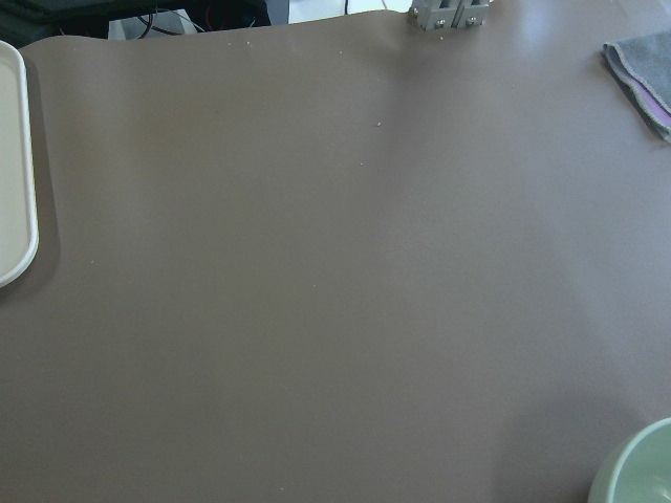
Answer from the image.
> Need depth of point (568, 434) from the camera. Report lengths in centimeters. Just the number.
31.9
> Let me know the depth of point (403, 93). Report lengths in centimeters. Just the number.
42.9
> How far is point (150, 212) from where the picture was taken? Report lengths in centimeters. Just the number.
35.0
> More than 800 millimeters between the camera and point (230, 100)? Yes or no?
no
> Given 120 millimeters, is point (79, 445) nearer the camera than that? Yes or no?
no
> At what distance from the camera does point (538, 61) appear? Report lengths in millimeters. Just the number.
468
